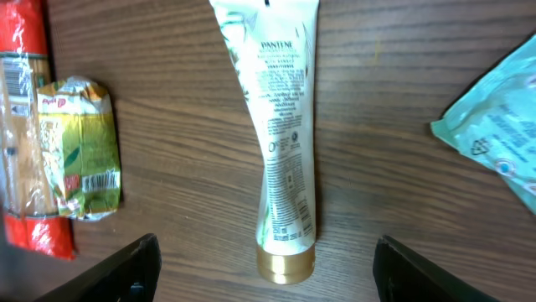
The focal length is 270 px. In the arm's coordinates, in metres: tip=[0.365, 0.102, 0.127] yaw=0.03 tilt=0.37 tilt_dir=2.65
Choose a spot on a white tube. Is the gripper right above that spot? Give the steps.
White tube: pixel (280, 151)
Where the gripper would land: (319, 154)
Error right in the picture ≈ -0.020 m
Error up in the picture ≈ 0.012 m
Picture right, in the arm's axes = (cos(yaw), sin(yaw)) = (cos(0.03), sin(0.03)) = (1.000, 0.030)
Picture up, in the arm's axes = (-sin(yaw), cos(yaw)) = (-0.030, 1.000)
Move = error right × picture right + error up × picture up = -0.020 × (1.000, 0.030) + 0.012 × (-0.030, 1.000) = (-0.020, 0.011) m
New position = tip + move = (0.365, 0.102) + (-0.020, 0.011) = (0.345, 0.113) m
Distance to move = √((-0.020)² + 0.011²) = 0.023 m
Lined up (within 0.02 m)? 0.023 ≥ 0.02, so no
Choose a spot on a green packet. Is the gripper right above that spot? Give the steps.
Green packet: pixel (82, 147)
Where the gripper would land: (319, 154)
Error right in the picture ≈ -0.219 m
Error up in the picture ≈ -0.005 m, ignoring height (the point only appears above the landing spot because of the viewpoint)
Picture right, in the arm's axes = (cos(yaw), sin(yaw)) = (cos(0.03), sin(0.03)) = (1.000, 0.030)
Picture up, in the arm's axes = (-sin(yaw), cos(yaw)) = (-0.030, 1.000)
Move = error right × picture right + error up × picture up = -0.219 × (1.000, 0.030) + (-0.005) × (-0.030, 1.000) = (-0.219, -0.012) m
New position = tip + move = (0.365, 0.102) + (-0.219, -0.012) = (0.146, 0.090) m
Distance to move = √((-0.219)² + (-0.012)²) = 0.219 m
Lined up (within 0.02 m)? 0.219 ≥ 0.02, so no
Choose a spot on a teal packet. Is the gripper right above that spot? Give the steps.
Teal packet: pixel (502, 133)
Where the gripper would land: (319, 154)
Error right in the picture ≈ 0.108 m
Error up in the picture ≈ 0.029 m
Picture right, in the arm's axes = (cos(yaw), sin(yaw)) = (cos(0.03), sin(0.03)) = (1.000, 0.030)
Picture up, in the arm's axes = (-sin(yaw), cos(yaw)) = (-0.030, 1.000)
Move = error right × picture right + error up × picture up = 0.108 × (1.000, 0.030) + 0.029 × (-0.030, 1.000) = (0.107, 0.032) m
New position = tip + move = (0.365, 0.102) + (0.107, 0.032) = (0.472, 0.134) m
Distance to move = √(0.107² + 0.032²) = 0.112 m
Lined up (within 0.02 m)? 0.112 ≥ 0.02, so no
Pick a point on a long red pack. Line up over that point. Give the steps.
Long red pack: pixel (20, 109)
Where the gripper would land: (319, 154)
Error right in the picture ≈ -0.310 m
Error up in the picture ≈ 0.026 m
Picture right, in the arm's axes = (cos(yaw), sin(yaw)) = (cos(0.03), sin(0.03)) = (1.000, 0.030)
Picture up, in the arm's axes = (-sin(yaw), cos(yaw)) = (-0.030, 1.000)
Move = error right × picture right + error up × picture up = -0.310 × (1.000, 0.030) + 0.026 × (-0.030, 1.000) = (-0.311, 0.017) m
New position = tip + move = (0.365, 0.102) + (-0.311, 0.017) = (0.054, 0.119) m
Distance to move = √((-0.311)² + 0.017²) = 0.311 m
Already lined up (within 0.02 m)? 0.311 ≥ 0.02, so no
